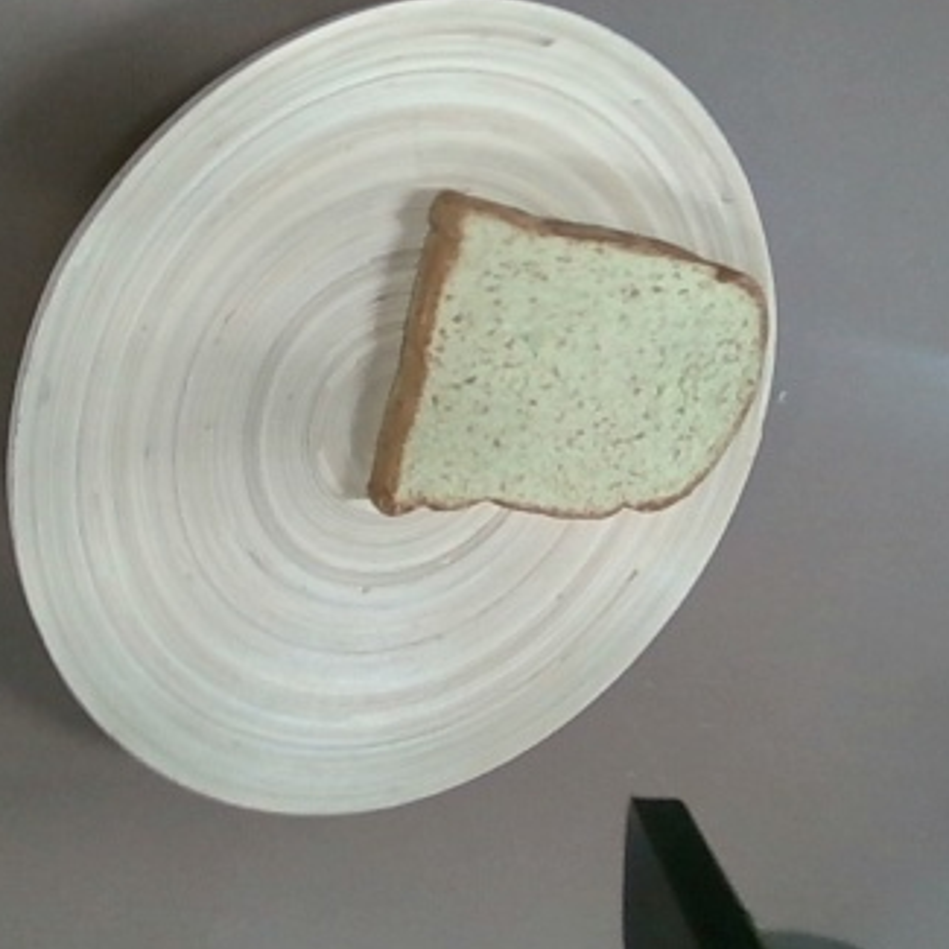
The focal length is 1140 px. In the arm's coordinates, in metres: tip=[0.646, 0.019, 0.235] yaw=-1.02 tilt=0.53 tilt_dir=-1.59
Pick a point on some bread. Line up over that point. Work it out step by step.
Bread: at (576, 378)
Spot straight below the gripper: (27, 437)
Offset right in the picture ≈ 0.201 m
Offset up in the picture ≈ -0.015 m (as if seen from straight overhead; perspective puts the point's pixel above the landing spot)
Picture right, in the arm's axes = (cos(yaw), sin(yaw)) = (cos(-1.02), sin(-1.02)) = (0.523, -0.852)
Picture up, in the arm's axes = (-sin(yaw), cos(yaw)) = (0.852, 0.523)
Move = offset right × picture right + offset up × picture up = 0.201 × (0.523, -0.852) + (-0.015) × (0.852, 0.523) = (0.092, -0.179) m
Target = tip + move = (0.646, 0.019) + (0.092, -0.179) = (0.738, -0.160) m
Distance to move = √(0.092² + (-0.179)²) = 0.201 m
Lined up before the move (within 0.02 m)? 0.201 ≥ 0.02, so no
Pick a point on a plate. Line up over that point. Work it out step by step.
Plate: at (299, 649)
Spot straight below the gripper: (27, 437)
Offset right in the picture ≈ 0.094 m
Offset up in the picture ≈ -0.115 m
Picture right, in the arm's axes = (cos(yaw), sin(yaw)) = (cos(-1.02), sin(-1.02)) = (0.523, -0.852)
Picture up, in the arm's axes = (-sin(yaw), cos(yaw)) = (0.852, 0.523)
Move = offset right × picture right + offset up × picture up = 0.094 × (0.523, -0.852) + (-0.115) × (0.852, 0.523) = (-0.049, -0.140) m
Target = tip + move = (0.646, 0.019) + (-0.049, -0.140) = (0.597, -0.121) m
Distance to move = √((-0.049)² + (-0.140)²) = 0.148 m
Lined up before the move (within 0.02 m)? 0.148 ≥ 0.02, so no
